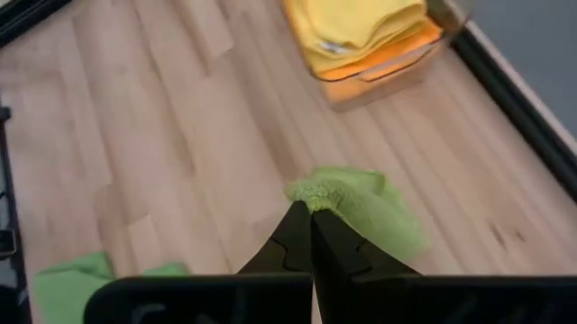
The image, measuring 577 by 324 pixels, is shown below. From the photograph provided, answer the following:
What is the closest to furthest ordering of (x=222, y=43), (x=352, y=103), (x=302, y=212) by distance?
(x=302, y=212) < (x=352, y=103) < (x=222, y=43)

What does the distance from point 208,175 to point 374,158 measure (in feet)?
0.77

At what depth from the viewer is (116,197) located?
0.46 metres

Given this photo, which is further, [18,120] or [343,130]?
[18,120]

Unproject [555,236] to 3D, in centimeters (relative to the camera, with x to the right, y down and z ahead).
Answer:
(29.5, 7.9, 31.4)

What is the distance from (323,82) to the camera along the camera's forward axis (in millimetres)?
386

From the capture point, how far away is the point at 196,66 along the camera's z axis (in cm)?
48.0

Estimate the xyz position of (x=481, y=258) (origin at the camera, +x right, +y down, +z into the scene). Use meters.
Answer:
(0.222, 0.107, 0.325)

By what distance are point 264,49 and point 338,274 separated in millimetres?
442

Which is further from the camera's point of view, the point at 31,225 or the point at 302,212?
the point at 31,225

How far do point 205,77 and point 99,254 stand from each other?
31.7 centimetres

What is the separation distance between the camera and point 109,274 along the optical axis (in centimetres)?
42.4

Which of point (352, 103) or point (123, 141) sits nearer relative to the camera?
point (352, 103)

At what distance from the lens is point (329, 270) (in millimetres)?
75

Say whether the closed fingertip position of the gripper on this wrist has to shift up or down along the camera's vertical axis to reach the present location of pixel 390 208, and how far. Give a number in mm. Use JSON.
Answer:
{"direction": "down", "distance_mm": 36}

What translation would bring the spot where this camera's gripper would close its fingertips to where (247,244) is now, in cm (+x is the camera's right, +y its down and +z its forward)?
(-6.1, 9.0, 28.2)

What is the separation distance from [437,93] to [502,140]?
0.312ft

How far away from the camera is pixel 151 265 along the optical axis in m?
0.42

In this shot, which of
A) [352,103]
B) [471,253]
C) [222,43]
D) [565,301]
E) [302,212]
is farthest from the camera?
[222,43]

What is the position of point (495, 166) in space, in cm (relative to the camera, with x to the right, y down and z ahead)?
(24.9, 0.4, 34.2)

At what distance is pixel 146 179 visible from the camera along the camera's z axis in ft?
1.48

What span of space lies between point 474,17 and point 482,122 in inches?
5.91

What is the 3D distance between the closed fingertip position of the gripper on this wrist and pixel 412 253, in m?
0.28

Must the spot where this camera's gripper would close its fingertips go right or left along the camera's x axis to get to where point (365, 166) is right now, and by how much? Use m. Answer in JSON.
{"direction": "right", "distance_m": 0.093}

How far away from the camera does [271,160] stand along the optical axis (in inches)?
16.13

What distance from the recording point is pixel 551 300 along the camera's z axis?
36 mm

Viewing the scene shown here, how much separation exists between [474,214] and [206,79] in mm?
419
